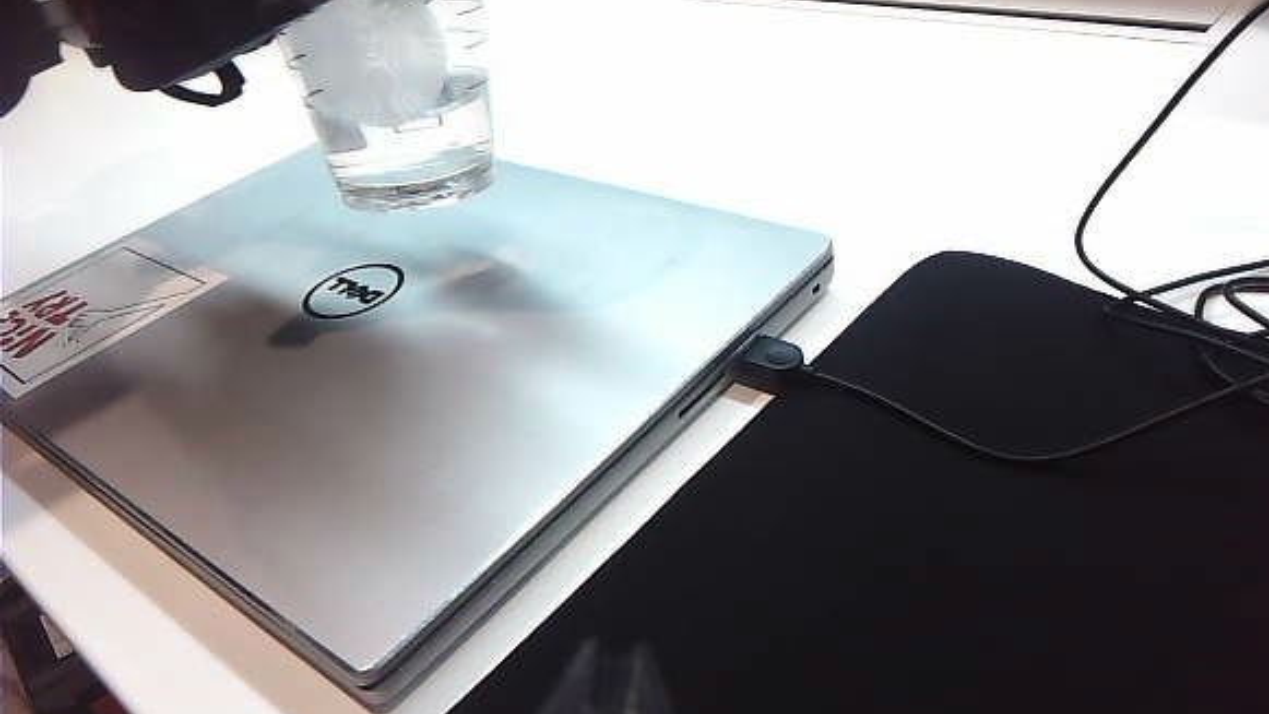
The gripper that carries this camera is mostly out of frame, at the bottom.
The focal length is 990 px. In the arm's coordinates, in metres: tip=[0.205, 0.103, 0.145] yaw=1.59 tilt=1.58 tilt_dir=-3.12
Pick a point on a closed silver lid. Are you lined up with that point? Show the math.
Closed silver lid: pixel (459, 413)
Where the gripper would land, going straight down: below the image
Error right in the image: about -0.091 m
Error up in the image: about 0.195 m
Image right, in the arm's axes = (cos(yaw), sin(yaw)) = (cos(1.59), sin(1.59)) = (-0.019, 1.000)
Image up, in the arm's axes = (-sin(yaw), cos(yaw)) = (-1.000, -0.019)
Move = error right * image right + error up * image up = -0.091 * (-0.019, 1.000) + 0.195 * (-1.000, -0.019) = (-0.193, -0.095) m
New position = tip + move = (0.205, 0.103) + (-0.193, -0.095) = (0.012, 0.008) m
Length of the move = sqrt((-0.193)^2 + (-0.095)^2) = 0.215 m
Lined up (within 0.02 m)? 0.215 >= 0.02, so no
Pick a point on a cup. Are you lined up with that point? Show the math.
Cup: pixel (396, 55)
Where the gripper would land, going straight down: below the image
Error right in the image: about -0.109 m
Error up in the image: about 0.275 m
Image right, in the arm's axes = (cos(yaw), sin(yaw)) = (cos(1.59), sin(1.59)) = (-0.019, 1.000)
Image up, in the arm's axes = (-sin(yaw), cos(yaw)) = (-1.000, -0.019)
Move = error right * image right + error up * image up = -0.109 * (-0.019, 1.000) + 0.275 * (-1.000, -0.019) = (-0.273, -0.114) m
New position = tip + move = (0.205, 0.103) + (-0.273, -0.114) = (-0.068, -0.011) m
Length of the move = sqrt((-0.273)^2 + (-0.114)^2) = 0.296 m
Lined up (within 0.02 m)? 0.296 >= 0.02, so no
